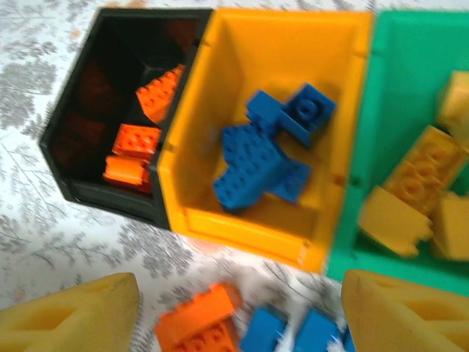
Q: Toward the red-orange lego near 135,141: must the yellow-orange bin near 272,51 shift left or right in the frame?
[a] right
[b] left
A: [b]
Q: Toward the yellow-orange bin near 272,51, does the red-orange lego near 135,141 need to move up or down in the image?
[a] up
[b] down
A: [a]
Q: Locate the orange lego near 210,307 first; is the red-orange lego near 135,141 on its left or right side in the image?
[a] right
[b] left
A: [b]
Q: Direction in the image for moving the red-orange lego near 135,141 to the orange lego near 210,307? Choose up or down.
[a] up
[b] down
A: [b]
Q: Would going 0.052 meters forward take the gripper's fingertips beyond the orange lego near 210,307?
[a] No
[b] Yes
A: [a]
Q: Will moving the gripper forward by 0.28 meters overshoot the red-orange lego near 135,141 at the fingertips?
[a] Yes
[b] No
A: [a]
